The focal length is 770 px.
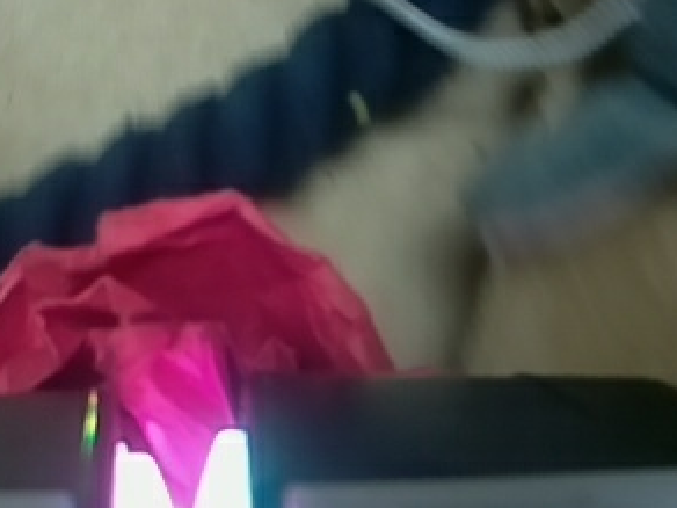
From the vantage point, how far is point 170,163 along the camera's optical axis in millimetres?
96

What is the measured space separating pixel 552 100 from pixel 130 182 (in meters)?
0.053

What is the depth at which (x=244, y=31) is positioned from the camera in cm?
10.7

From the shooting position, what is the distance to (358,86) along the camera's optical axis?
0.313ft

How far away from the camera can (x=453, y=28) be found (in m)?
0.096

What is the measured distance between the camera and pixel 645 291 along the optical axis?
0.117 m

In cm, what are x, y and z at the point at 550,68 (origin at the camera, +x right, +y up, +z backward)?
(2.6, 2.3, -9.9)

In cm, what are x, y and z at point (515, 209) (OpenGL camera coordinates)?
(1.8, 0.5, -8.3)

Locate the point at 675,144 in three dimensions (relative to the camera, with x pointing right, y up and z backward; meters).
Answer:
(0.036, 0.012, -0.089)

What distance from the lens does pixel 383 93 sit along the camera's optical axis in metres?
0.097

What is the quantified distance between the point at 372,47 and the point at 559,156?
2.5cm

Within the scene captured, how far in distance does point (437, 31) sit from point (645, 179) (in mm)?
28

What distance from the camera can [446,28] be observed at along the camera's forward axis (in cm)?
9.4

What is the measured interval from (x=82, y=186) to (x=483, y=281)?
0.057 metres

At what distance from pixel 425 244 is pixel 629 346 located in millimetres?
31

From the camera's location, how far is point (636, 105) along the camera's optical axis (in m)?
0.089

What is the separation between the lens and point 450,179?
11.5 centimetres

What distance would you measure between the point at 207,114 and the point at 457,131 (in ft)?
0.122
